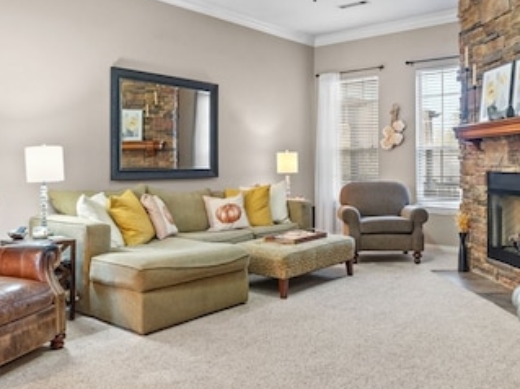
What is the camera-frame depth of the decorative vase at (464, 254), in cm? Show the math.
Edges: (463, 231), (463, 272)
Actual size parallel to the image plane ≈ 40.7 cm
Size in pixels = 272 - 231 = 41 px
Focal length ≈ 520 px
Distance = focal length · actual size / size in pixels = 520 · 40.7 / 41 = 516.2 cm
